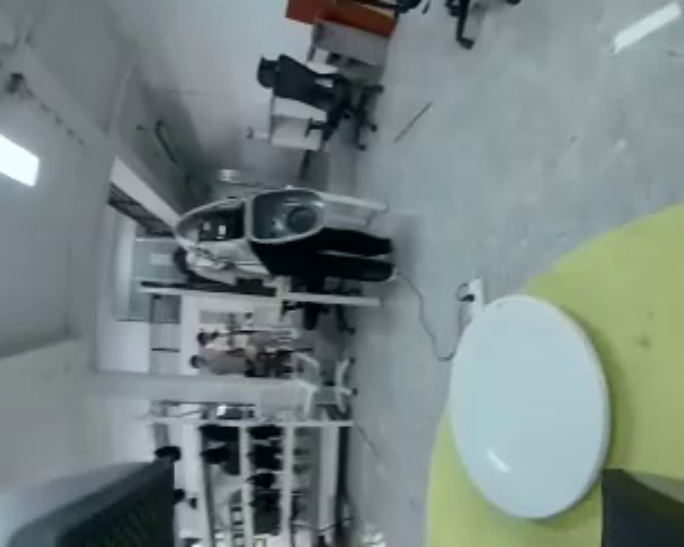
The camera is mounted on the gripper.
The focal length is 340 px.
Prompt: Which one is more distant from the lens: point (369, 452) or point (622, 77)?
Response: Point (369, 452)

Prompt: Nearer to camera: point (68, 217), or point (188, 248)?
Response: Point (188, 248)

Prompt: How far from the camera would you say point (117, 112) is, in cm?
Response: 321 cm

Prompt: I'd like the distance from the camera to point (305, 273). (in cm)
Response: 208 cm

